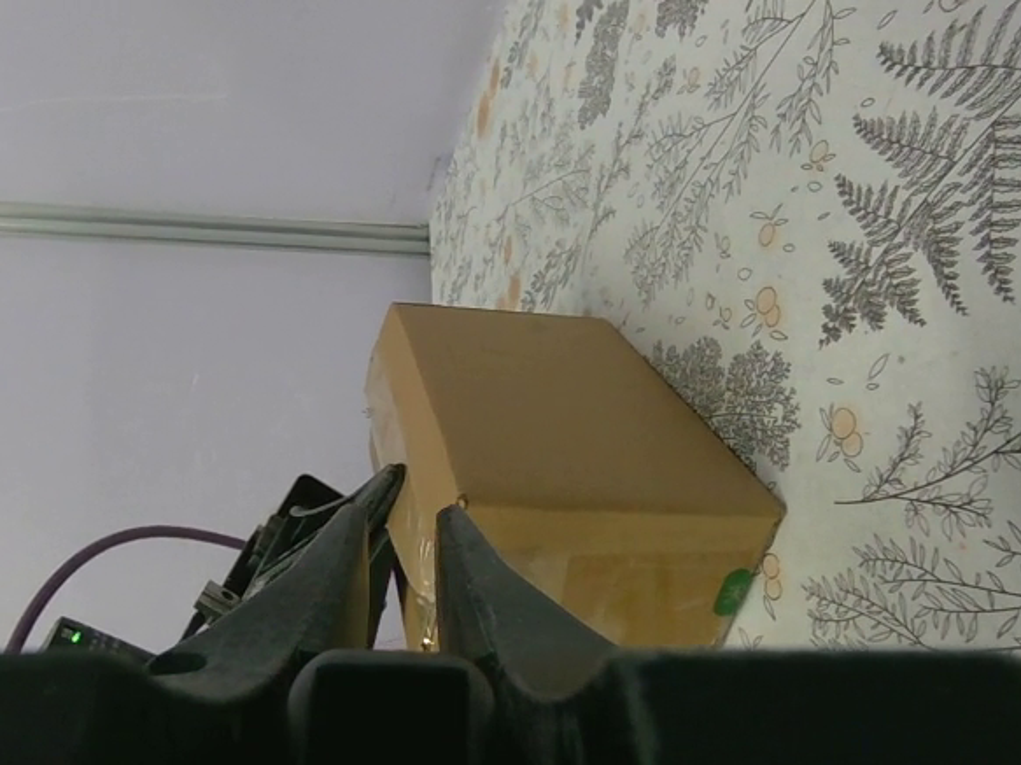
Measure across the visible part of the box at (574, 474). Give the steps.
Physical size: about 12.7 cm
Opposite edges: (408, 477), (749, 472)
Size in pixels = sqrt((749 - 408)^2 + (477 - 472)^2) = 341 px
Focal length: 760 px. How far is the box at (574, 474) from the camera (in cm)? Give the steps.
Depth = focal length * physical size / size in pixels = 760 * 12.7 / 341 = 28.3 cm
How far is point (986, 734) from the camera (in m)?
0.031
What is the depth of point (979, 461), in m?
0.190
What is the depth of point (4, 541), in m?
0.826
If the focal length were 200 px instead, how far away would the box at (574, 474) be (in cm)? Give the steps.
Depth = focal length * physical size / size in pixels = 200 * 12.7 / 341 = 7.4 cm
